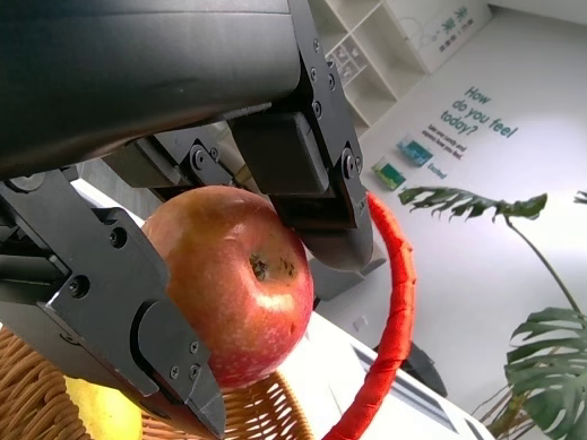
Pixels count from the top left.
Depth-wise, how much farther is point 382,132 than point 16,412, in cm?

roughly 383.2 centimetres

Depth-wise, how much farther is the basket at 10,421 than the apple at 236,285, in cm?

roughly 2.6 centimetres

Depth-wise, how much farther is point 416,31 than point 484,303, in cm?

roughly 105.3 centimetres

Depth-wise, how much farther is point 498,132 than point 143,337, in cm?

roughly 311.3 centimetres

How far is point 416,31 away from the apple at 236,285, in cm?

roughly 410.2 centimetres

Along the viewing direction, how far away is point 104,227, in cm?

roughly 9.1 centimetres

